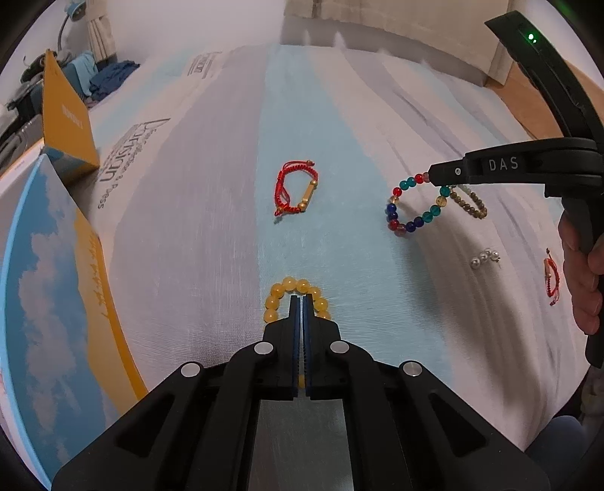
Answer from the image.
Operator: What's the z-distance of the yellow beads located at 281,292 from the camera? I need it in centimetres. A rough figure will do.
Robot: Approximately 16 centimetres.
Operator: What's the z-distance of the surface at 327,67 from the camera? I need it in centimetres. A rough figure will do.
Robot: Approximately 57 centimetres.
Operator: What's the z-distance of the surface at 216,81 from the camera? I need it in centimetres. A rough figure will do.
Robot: Approximately 48 centimetres.
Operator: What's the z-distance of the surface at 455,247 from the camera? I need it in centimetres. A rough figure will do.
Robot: Approximately 20 centimetres.
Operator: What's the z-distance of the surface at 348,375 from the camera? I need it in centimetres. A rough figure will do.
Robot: Approximately 6 centimetres.
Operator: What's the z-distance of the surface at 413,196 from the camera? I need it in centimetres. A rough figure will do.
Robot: Approximately 24 centimetres.
